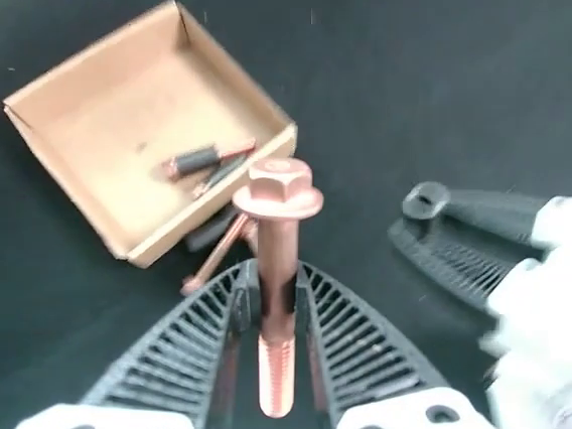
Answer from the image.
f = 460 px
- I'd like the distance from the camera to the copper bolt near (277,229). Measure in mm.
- 116 mm
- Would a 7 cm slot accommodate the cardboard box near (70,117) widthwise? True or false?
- False
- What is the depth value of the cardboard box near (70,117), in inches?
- 15.4 in
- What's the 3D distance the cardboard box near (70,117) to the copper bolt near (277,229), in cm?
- 34.9 cm
